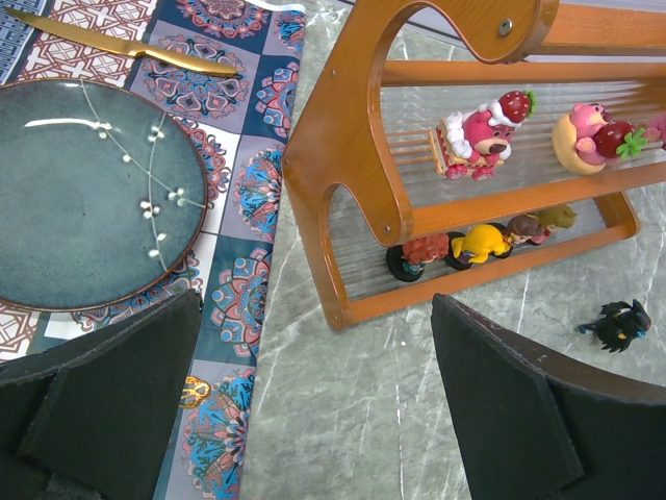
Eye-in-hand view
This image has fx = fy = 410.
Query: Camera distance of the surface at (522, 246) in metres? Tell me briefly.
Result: From the viewpoint of this photo, the surface at (522, 246) is 0.516 metres away.
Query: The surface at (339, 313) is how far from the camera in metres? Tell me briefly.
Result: The depth of the surface at (339, 313) is 0.383 metres.
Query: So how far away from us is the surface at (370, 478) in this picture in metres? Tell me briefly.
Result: Measured from the camera, the surface at (370, 478) is 0.377 metres away.
